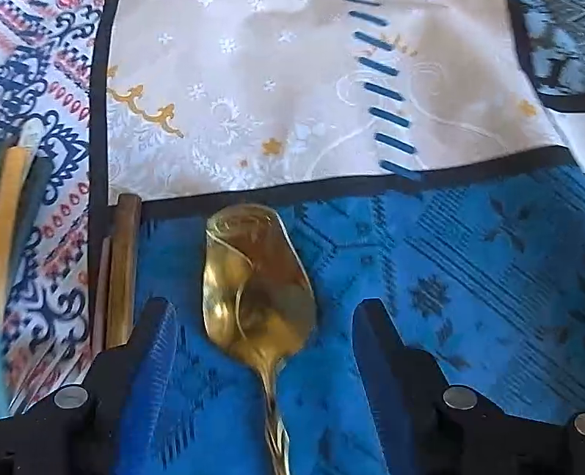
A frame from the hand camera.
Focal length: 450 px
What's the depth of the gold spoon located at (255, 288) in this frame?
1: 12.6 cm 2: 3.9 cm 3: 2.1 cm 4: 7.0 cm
1
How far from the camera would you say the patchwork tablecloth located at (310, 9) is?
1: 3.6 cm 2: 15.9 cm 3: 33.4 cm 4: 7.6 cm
2
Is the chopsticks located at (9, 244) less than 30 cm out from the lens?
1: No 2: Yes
2
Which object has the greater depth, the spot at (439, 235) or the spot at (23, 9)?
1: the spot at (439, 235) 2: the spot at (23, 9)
2
